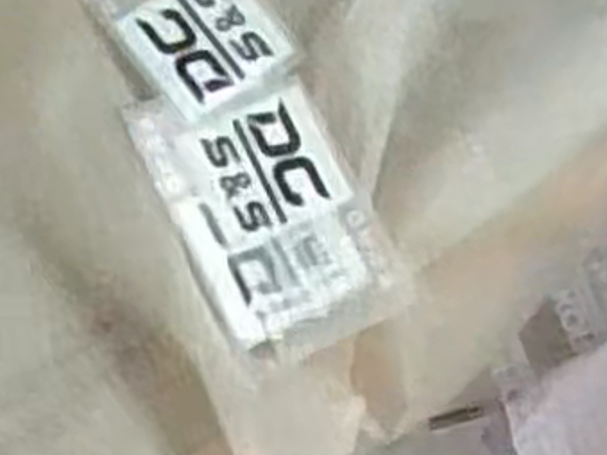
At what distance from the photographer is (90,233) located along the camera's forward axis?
34.2 cm

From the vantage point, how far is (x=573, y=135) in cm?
35.2

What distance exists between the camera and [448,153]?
34.5 centimetres

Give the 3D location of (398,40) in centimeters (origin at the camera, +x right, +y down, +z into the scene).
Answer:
(2.6, -5.1, 35.2)

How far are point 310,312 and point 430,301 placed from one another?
0.034 m

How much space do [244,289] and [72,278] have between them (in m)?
0.047

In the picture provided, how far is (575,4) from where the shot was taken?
353 mm

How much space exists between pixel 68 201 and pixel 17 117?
27mm

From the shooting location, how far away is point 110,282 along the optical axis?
0.341 m

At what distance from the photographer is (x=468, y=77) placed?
350 mm

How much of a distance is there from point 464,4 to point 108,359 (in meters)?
0.138

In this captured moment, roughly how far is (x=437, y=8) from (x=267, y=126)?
59mm

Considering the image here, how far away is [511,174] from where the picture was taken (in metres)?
0.347

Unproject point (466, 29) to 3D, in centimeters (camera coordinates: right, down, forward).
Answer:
(4.5, -5.5, 35.4)

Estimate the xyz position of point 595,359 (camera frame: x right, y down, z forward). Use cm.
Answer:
(9.9, 4.5, 42.6)

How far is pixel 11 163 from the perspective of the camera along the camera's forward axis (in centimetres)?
34.4

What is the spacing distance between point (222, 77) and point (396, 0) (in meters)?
0.053

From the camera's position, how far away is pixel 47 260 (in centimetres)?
34.3
